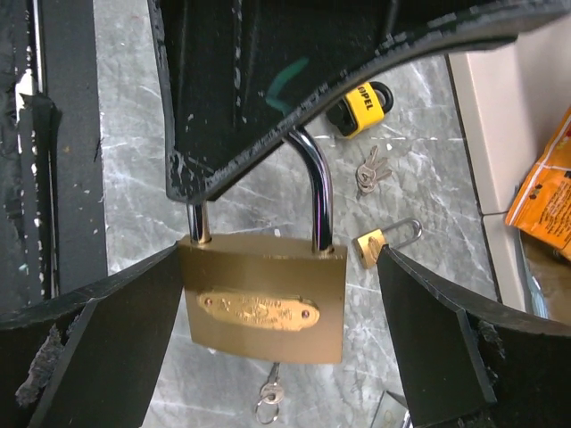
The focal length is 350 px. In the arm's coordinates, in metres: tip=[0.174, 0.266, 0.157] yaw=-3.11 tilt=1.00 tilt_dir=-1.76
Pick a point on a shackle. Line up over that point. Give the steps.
Shackle: at (300, 140)
Going straight down, the gripper lands at: (279, 255)
Gap right in the image ≈ -0.005 m (measured parallel to the ground, though from here the point appears right of the landing spot)
Gap up in the image ≈ 0.038 m
Image right, in the arm's axes = (cos(yaw), sin(yaw)) = (cos(-3.11), sin(-3.11)) = (-1.000, -0.032)
Image up, in the arm's axes = (-sin(yaw), cos(yaw)) = (0.032, -1.000)
Move = gap right * image right + gap up * image up = -0.005 * (-1.000, -0.032) + 0.038 * (0.032, -1.000) = (0.006, -0.038) m
New position = tip + move = (0.174, 0.266) + (0.006, -0.038) = (0.180, 0.228) m
Distance to move = sqrt(0.006^2 + (-0.038)^2) = 0.038 m
Already lined up (within 0.02 m)? 0.038 >= 0.02, so no
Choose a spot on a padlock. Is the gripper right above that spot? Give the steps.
Padlock: at (264, 294)
Going straight down, the gripper lands at: (279, 255)
Gap right in the image ≈ -0.009 m
Gap up in the image ≈ -0.014 m
Image right, in the arm's axes = (cos(yaw), sin(yaw)) = (cos(-3.11), sin(-3.11)) = (-1.000, -0.032)
Image up, in the arm's axes = (-sin(yaw), cos(yaw)) = (0.032, -1.000)
Move = gap right * image right + gap up * image up = -0.009 * (-1.000, -0.032) + (-0.014) * (0.032, -1.000) = (0.009, 0.014) m
New position = tip + move = (0.174, 0.266) + (0.009, 0.014) = (0.183, 0.280) m
Distance to move = sqrt(0.009^2 + 0.014^2) = 0.017 m
Lined up (within 0.02 m)? 0.017 < 0.02, so yes
